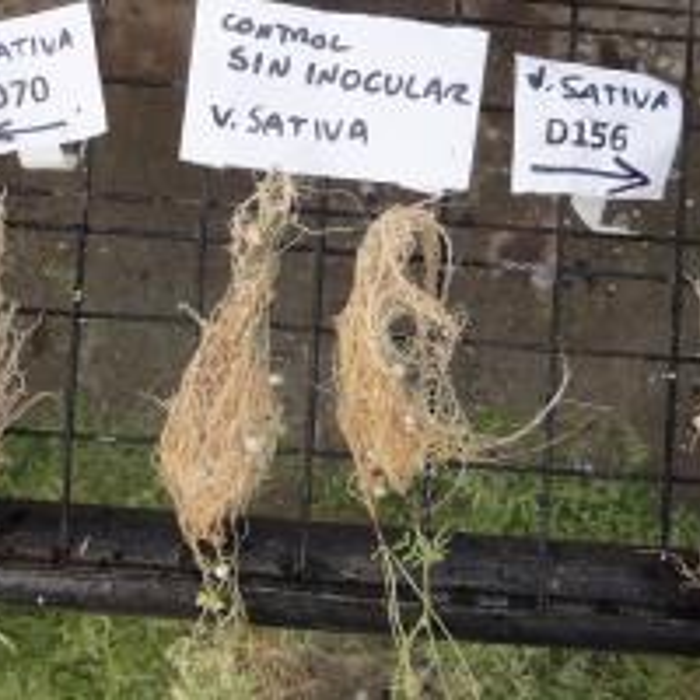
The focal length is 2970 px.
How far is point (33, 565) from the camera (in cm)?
126.5
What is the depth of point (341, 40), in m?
1.293
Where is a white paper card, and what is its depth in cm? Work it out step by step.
Position in the image: (593, 131)
Edges: (512, 117), (677, 141)
Apparent size = √((677 − 512)² + (141 − 117)²) = 167 px
Real size ≈ 7.3 cm
Distance = focal length × real size / apparent size = 2970 × 7.3 / 167 = 129.8 cm
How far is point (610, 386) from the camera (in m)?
1.511
